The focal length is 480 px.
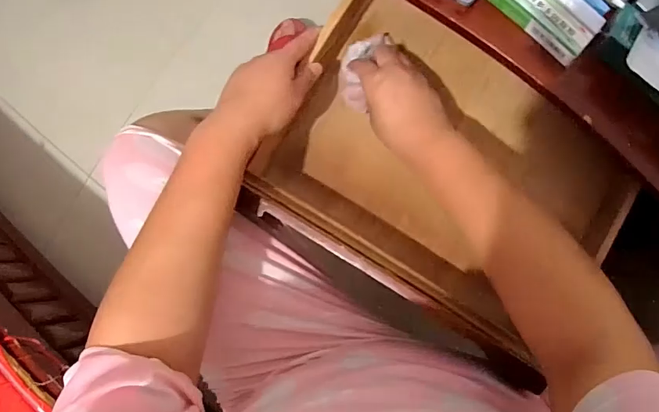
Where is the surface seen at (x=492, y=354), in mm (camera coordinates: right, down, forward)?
(160, 140, 433)

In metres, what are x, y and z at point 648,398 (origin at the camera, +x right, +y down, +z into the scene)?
(0.206, 0.113, 0.238)

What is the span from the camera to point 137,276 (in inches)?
13.51

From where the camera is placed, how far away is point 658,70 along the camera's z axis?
1.106 ft

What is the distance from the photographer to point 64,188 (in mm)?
883

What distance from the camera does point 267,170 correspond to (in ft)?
1.688

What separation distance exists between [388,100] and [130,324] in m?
0.292

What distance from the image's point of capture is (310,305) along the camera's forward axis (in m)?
0.464

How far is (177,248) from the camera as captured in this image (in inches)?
13.86

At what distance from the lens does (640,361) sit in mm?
265

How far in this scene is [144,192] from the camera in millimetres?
447

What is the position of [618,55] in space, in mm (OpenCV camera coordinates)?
(275, -153, 386)

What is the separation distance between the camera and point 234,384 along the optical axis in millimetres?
467
